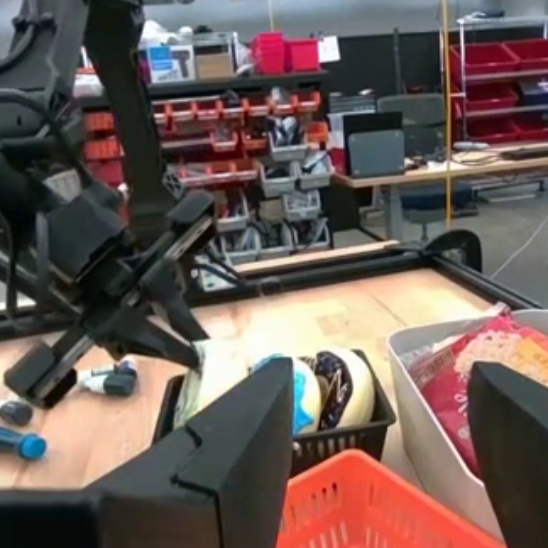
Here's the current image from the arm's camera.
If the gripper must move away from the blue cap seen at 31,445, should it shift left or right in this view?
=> Right.
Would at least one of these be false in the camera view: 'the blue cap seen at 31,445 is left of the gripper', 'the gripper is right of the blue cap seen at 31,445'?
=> No.
